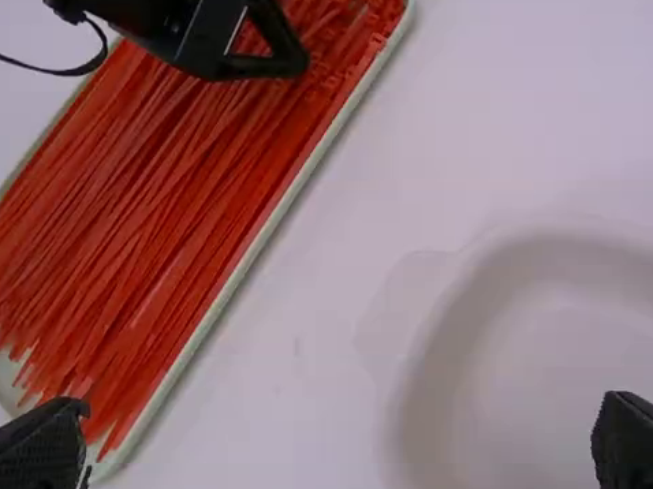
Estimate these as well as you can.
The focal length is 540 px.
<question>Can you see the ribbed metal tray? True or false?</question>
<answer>False</answer>
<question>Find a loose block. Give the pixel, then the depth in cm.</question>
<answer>No loose block in view</answer>
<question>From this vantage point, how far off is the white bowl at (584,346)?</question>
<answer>23.2 cm</answer>
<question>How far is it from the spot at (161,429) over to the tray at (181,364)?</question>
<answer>3.9 cm</answer>
